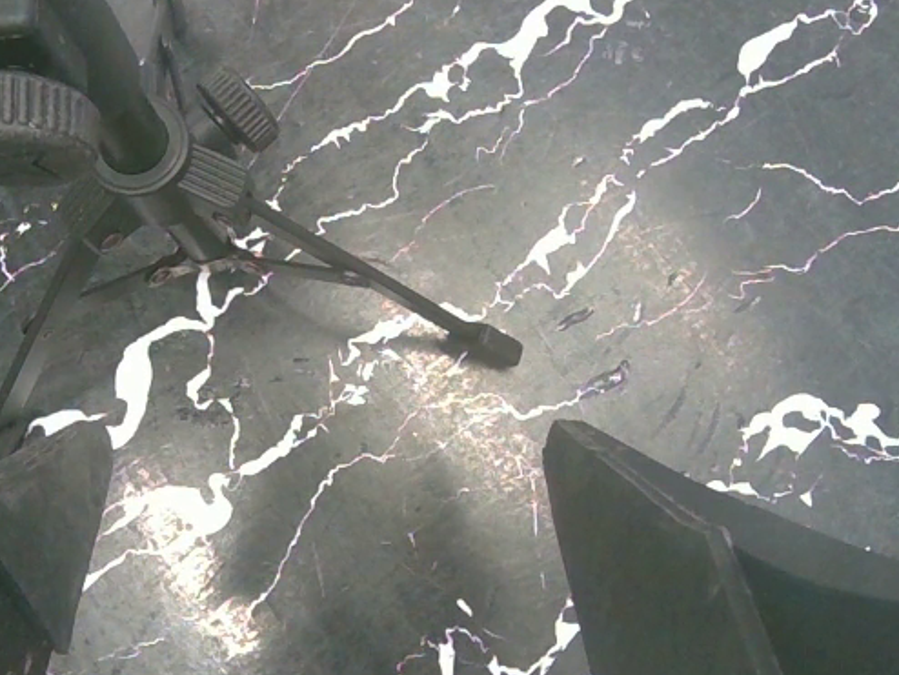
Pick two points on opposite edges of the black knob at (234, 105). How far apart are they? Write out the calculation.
Real span: about 2.0 cm
Edge pixels: (210, 75), (266, 146)
Span in the image = sqrt((266 - 210)^2 + (146 - 75)^2) = 90 px
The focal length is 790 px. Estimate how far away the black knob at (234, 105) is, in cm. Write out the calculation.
Distance = focal length * real span / span in the image = 790 * 2.0 / 90 = 17.6 cm
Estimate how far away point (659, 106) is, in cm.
26.1
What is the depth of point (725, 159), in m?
0.26
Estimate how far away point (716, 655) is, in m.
0.08
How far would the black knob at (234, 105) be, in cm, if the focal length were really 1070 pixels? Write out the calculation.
Distance = focal length * real span / span in the image = 1070 * 2.0 / 90 = 23.8 cm
